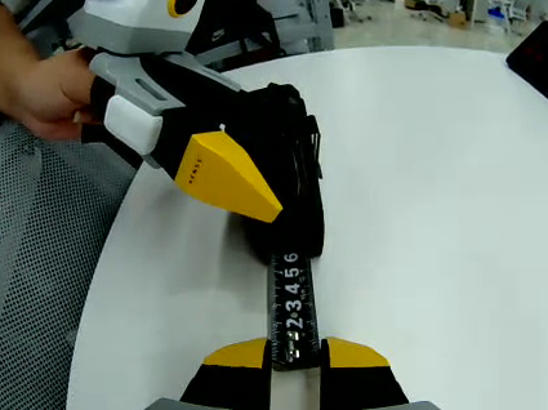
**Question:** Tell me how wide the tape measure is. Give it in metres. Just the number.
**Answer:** 0.022

